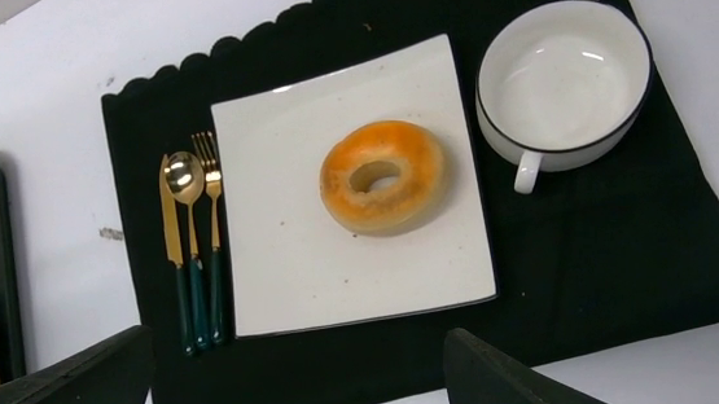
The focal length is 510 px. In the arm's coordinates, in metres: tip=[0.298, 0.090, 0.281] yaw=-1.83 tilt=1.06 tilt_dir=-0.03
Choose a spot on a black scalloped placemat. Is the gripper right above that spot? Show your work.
Black scalloped placemat: pixel (616, 253)
Going straight down, the gripper lands at: (435, 348)
Error right in the image ~ 0.125 m
Error up in the image ~ 0.065 m
Image right, in the arm's axes = (cos(yaw), sin(yaw)) = (cos(-1.83), sin(-1.83)) = (-0.256, -0.967)
Image up, in the arm's axes = (-sin(yaw), cos(yaw)) = (0.967, -0.256)
Move = error right * image right + error up * image up = 0.125 * (-0.256, -0.967) + 0.065 * (0.967, -0.256) = (0.031, -0.138) m
Goal = tip + move = (0.298, 0.090) + (0.031, -0.138) = (0.329, -0.048) m
Length of the move = sqrt(0.031**2 + (-0.138)**2) = 0.141 m
Lined up (within 0.02 m)? 0.141 >= 0.02, so no
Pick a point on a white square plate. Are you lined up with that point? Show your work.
White square plate: pixel (318, 272)
Going straight down, the gripper lands at: (435, 348)
Error right in the image ~ -0.091 m
Error up in the image ~ 0.060 m
Image right, in the arm's axes = (cos(yaw), sin(yaw)) = (cos(-1.83), sin(-1.83)) = (-0.256, -0.967)
Image up, in the arm's axes = (-sin(yaw), cos(yaw)) = (0.967, -0.256)
Move = error right * image right + error up * image up = -0.091 * (-0.256, -0.967) + 0.060 * (0.967, -0.256) = (0.081, 0.073) m
Goal = tip + move = (0.298, 0.090) + (0.081, 0.073) = (0.379, 0.163) m
Length of the move = sqrt(0.081**2 + 0.073**2) = 0.109 m
Lined up (within 0.02 m)? 0.109 >= 0.02, so no
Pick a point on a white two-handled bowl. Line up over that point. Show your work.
White two-handled bowl: pixel (564, 82)
Going straight down, the gripper lands at: (435, 348)
Error right in the image ~ 0.099 m
Error up in the image ~ 0.189 m
Image right, in the arm's axes = (cos(yaw), sin(yaw)) = (cos(-1.83), sin(-1.83)) = (-0.256, -0.967)
Image up, in the arm's axes = (-sin(yaw), cos(yaw)) = (0.967, -0.256)
Move = error right * image right + error up * image up = 0.099 * (-0.256, -0.967) + 0.189 * (0.967, -0.256) = (0.157, -0.144) m
Goal = tip + move = (0.298, 0.090) + (0.157, -0.144) = (0.455, -0.054) m
Length of the move = sqrt(0.157**2 + (-0.144)**2) = 0.213 m
Lined up already (within 0.02 m)? 0.213 >= 0.02, so no
